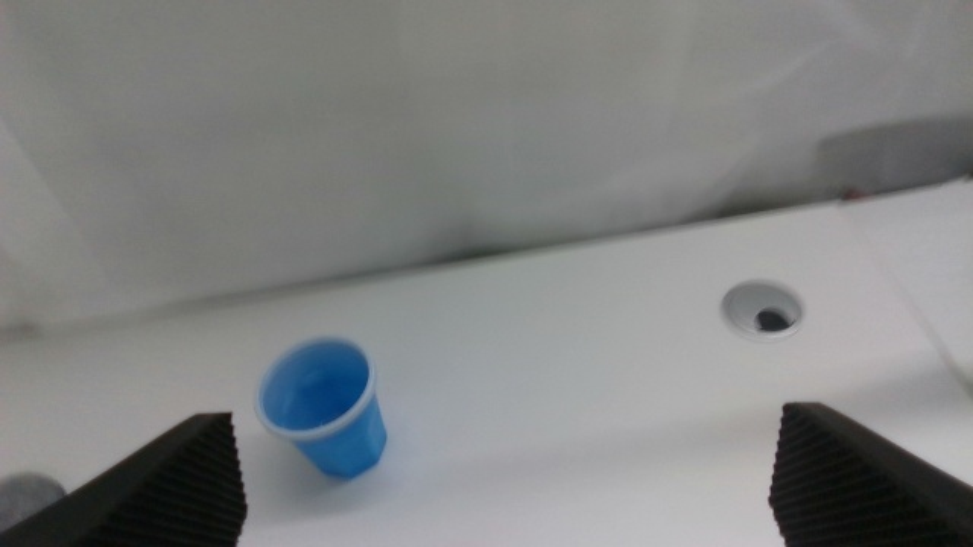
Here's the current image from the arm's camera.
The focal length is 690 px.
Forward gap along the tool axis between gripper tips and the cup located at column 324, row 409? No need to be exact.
30 cm.
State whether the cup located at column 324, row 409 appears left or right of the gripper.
Left.
